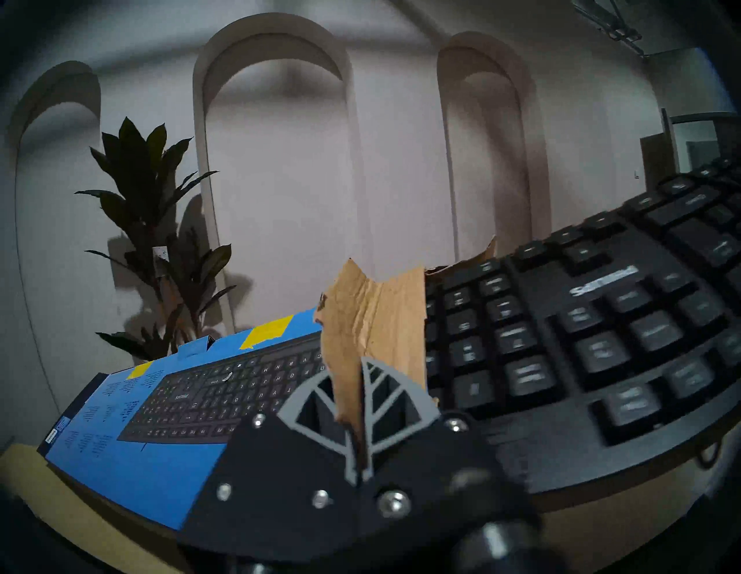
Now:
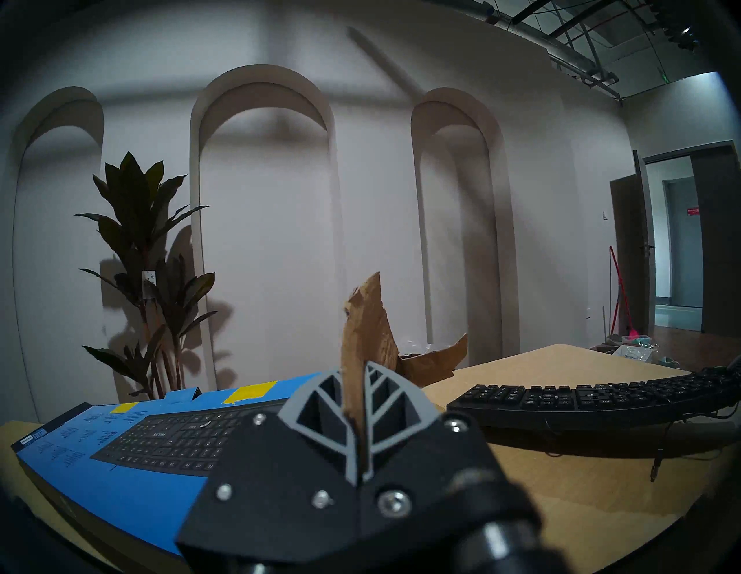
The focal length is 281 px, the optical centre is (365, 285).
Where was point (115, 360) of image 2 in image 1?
[133, 344]
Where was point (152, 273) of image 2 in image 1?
[164, 249]
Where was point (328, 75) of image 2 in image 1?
[342, 20]
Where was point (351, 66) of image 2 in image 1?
[367, 10]
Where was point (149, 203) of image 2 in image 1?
[154, 173]
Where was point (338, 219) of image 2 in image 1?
[359, 180]
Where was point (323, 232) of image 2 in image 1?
[344, 194]
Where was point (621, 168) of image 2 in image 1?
[648, 126]
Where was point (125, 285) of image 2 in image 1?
[135, 264]
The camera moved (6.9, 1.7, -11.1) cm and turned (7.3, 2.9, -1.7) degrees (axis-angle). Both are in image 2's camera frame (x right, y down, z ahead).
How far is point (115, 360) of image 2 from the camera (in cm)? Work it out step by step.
Match in image 1: (133, 344)
Lens distortion: too large to triangulate
Depth by eye: about 103.5 cm
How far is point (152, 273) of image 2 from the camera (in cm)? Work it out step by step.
Match in image 1: (164, 249)
Lens distortion: too large to triangulate
Depth by eye: about 116.9 cm
